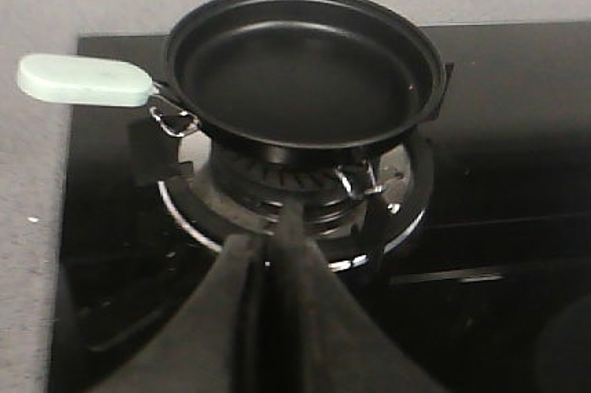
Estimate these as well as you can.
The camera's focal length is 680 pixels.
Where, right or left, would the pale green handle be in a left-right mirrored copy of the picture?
Right
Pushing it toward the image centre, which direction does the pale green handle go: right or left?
Right
